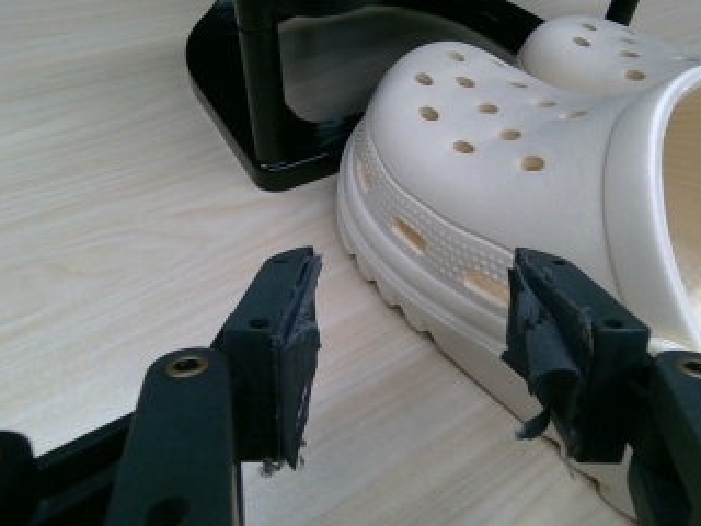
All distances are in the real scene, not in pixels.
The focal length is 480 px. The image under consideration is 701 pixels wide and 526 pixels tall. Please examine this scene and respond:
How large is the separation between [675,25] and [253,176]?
411 millimetres

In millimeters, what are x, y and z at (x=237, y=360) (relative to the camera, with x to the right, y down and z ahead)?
(-17, 15, 75)

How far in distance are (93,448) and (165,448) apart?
0.018m

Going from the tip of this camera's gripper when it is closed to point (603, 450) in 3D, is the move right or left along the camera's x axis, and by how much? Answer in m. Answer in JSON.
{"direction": "right", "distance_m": 0.026}

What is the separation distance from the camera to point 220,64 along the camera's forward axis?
30.1cm

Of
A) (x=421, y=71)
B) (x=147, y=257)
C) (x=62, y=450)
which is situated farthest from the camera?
(x=147, y=257)

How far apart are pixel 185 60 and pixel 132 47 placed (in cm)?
4.4

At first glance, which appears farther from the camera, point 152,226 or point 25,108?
point 25,108

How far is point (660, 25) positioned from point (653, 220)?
403 millimetres

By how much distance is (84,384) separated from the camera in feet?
0.566

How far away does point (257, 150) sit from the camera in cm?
23.3

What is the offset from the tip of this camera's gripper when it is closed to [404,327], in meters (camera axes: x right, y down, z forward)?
(0.006, 0.019, 0.078)

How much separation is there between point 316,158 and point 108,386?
5.44 inches

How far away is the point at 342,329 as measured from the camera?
189 millimetres

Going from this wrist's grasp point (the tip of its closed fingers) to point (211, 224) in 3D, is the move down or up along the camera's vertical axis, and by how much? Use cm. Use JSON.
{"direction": "up", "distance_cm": 2.5}

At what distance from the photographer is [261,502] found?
0.147m

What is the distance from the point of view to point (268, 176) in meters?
0.236

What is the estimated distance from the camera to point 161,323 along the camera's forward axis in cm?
19.0

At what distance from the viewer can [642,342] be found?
0.071 metres

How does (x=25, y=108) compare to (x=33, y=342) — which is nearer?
(x=33, y=342)

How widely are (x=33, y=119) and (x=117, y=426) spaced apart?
27.9 cm

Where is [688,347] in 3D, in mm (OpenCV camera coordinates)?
(83, 21, 111)

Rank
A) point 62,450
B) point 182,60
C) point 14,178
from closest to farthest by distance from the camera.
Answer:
point 62,450
point 14,178
point 182,60

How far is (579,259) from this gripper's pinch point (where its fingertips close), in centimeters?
5.0

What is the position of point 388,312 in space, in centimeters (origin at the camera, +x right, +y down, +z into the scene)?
(1.6, 2.0, 19.5)

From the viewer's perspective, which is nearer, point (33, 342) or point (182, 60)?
point (33, 342)

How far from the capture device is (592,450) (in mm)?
77
